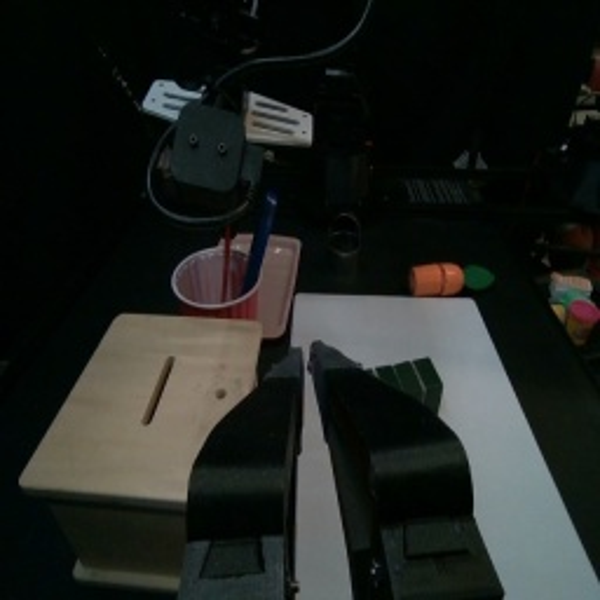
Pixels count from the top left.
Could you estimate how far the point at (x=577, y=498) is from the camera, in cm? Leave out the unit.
37.2
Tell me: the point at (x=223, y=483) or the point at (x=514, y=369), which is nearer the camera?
point at (x=223, y=483)
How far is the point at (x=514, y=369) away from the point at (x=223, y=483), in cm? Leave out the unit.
52.9
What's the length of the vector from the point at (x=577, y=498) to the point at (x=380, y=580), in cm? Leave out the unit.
42.2
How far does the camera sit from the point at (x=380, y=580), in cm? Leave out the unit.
6.9
